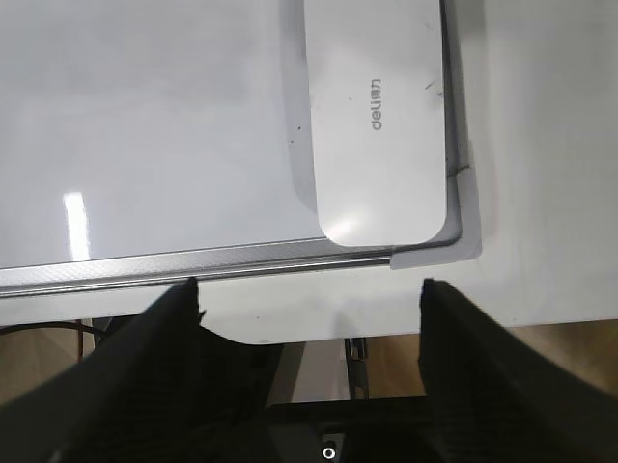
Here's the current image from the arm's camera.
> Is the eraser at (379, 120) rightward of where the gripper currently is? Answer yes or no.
yes
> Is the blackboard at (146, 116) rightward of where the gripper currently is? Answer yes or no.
no
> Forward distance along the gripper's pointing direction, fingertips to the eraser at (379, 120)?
11.3 cm
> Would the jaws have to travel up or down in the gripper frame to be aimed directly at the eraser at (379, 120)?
up
